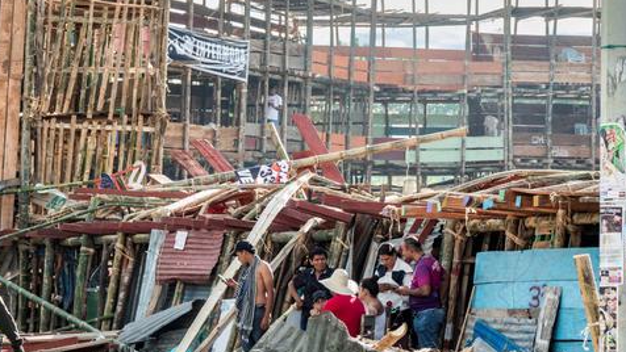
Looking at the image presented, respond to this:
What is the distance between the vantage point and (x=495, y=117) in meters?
61.7

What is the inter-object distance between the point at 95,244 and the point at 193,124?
29.4m

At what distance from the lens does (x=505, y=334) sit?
17721mm

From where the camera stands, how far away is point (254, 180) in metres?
27.3

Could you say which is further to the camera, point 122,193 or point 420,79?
point 420,79

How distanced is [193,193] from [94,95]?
7.73m

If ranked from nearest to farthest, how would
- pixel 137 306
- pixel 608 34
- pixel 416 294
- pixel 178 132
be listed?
pixel 608 34, pixel 416 294, pixel 137 306, pixel 178 132

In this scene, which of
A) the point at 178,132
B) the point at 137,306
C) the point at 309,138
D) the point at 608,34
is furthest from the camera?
the point at 178,132

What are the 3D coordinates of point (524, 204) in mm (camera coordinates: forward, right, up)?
(16600, 2090, -280)

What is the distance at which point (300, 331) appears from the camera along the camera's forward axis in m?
12.6

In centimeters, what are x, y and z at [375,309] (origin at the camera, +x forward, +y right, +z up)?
(1796, 67, -143)

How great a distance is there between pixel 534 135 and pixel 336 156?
3364cm

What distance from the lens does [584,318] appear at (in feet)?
54.5

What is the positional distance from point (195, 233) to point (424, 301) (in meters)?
6.43

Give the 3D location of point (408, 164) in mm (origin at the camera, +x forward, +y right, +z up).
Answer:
(57174, 3252, 381)

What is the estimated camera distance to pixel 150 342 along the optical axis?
23.3 meters

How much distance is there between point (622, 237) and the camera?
9446mm

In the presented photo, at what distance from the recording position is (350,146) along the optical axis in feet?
191

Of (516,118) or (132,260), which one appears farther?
(516,118)

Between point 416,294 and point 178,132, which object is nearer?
point 416,294

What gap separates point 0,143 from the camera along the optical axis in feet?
106

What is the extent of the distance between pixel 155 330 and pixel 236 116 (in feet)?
107

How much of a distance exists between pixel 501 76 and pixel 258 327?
141 ft
